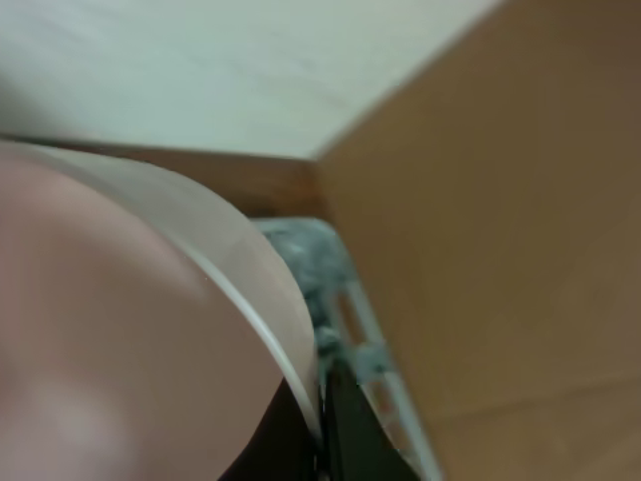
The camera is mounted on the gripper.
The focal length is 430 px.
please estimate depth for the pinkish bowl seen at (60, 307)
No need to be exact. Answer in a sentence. That's 139 mm.
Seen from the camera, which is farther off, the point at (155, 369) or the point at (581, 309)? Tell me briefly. The point at (581, 309), by depth.
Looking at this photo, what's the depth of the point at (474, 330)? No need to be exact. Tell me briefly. Approximately 520 mm.
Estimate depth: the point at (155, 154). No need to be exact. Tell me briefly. Roughly 472 mm from the viewpoint.
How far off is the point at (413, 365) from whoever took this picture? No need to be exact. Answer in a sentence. It's roughly 575 mm from the lens.
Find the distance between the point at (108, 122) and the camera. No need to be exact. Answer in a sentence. The camera is 402 mm from the point at (108, 122).
